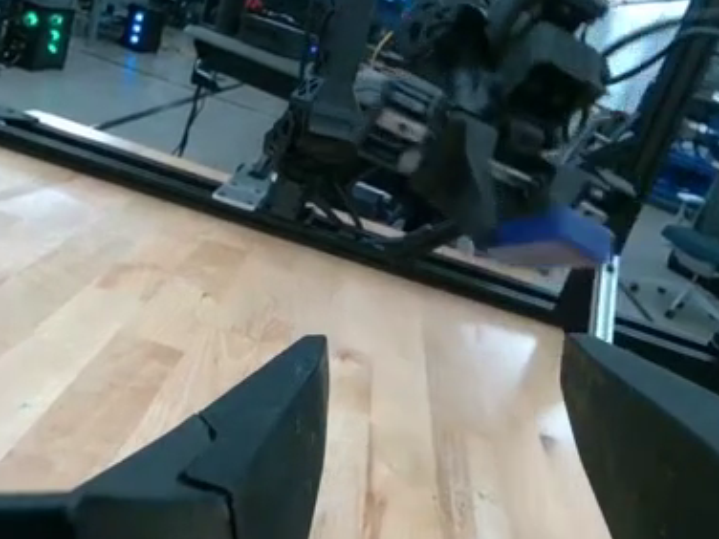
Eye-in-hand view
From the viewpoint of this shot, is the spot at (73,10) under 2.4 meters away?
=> No.
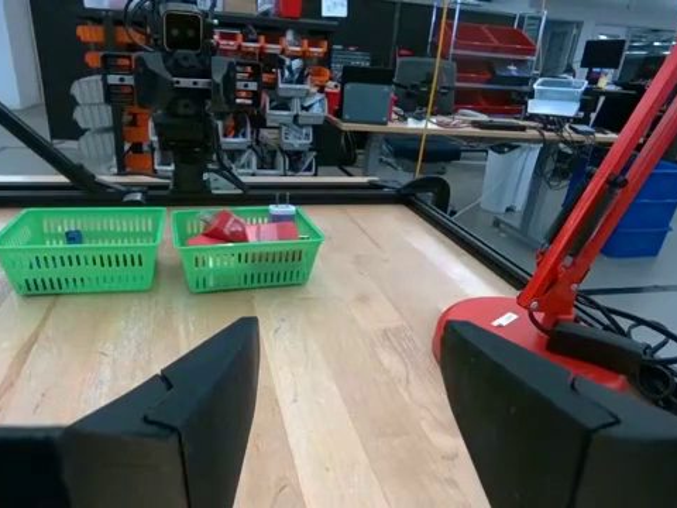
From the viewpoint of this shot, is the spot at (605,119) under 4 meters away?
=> No.
